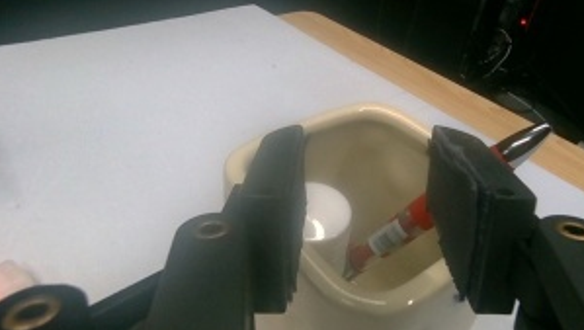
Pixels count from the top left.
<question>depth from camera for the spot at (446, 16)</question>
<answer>142.4 cm</answer>
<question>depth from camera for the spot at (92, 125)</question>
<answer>34.0 cm</answer>
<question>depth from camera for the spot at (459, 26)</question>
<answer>141.9 cm</answer>
